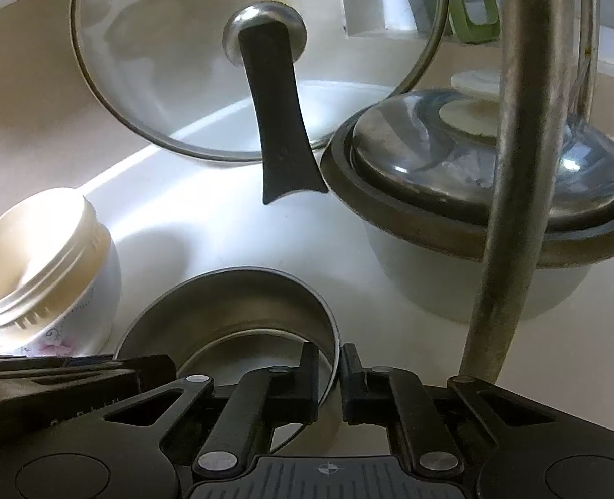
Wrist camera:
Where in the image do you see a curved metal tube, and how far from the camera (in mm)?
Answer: (515, 166), 73 mm
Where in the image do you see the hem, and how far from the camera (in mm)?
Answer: hem not visible
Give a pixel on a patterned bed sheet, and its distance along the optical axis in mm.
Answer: no patterned bed sheet in view
